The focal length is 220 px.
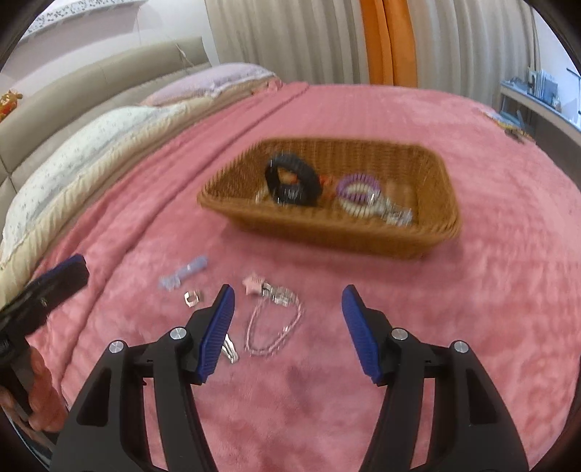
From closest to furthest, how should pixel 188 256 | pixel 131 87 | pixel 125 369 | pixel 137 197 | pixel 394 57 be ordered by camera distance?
pixel 125 369, pixel 188 256, pixel 137 197, pixel 131 87, pixel 394 57

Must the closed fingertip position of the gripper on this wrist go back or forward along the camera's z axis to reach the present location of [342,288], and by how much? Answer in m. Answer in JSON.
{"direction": "forward", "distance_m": 0.073}

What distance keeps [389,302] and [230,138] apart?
536 mm

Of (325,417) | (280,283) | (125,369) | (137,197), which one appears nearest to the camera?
(125,369)

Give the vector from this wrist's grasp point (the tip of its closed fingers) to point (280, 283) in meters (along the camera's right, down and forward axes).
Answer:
(-0.010, 0.011, 0.089)

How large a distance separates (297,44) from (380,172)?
186.7 centimetres

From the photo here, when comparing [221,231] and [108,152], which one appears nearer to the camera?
[221,231]

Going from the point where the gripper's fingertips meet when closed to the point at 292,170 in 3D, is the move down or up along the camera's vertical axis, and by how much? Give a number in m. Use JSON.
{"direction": "up", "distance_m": 0.105}

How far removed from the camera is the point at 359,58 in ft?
4.345

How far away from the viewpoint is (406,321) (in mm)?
164

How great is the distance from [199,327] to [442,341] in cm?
18.4

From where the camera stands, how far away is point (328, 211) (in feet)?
0.879

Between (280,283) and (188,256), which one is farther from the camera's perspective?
(188,256)

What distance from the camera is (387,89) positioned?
920mm

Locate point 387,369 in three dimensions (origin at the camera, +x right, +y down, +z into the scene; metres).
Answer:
(0.034, 0.046, 0.062)

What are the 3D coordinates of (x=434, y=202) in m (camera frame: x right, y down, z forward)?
(0.159, -0.037, 0.207)

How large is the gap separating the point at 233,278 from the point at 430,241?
0.194m

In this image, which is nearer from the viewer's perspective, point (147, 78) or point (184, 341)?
point (184, 341)

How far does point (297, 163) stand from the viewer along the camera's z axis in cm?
22.8

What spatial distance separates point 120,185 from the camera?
412 millimetres

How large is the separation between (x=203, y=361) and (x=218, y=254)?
0.204 metres

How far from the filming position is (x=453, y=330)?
0.144m

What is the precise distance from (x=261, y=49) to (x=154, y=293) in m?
2.153

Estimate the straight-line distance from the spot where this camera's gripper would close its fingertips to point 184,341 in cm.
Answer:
7.2

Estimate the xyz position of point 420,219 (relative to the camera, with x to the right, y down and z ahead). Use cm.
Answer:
(15.2, -1.9, 22.7)

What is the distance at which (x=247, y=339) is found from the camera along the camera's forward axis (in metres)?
0.180

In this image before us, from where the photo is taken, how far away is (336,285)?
0.673 ft
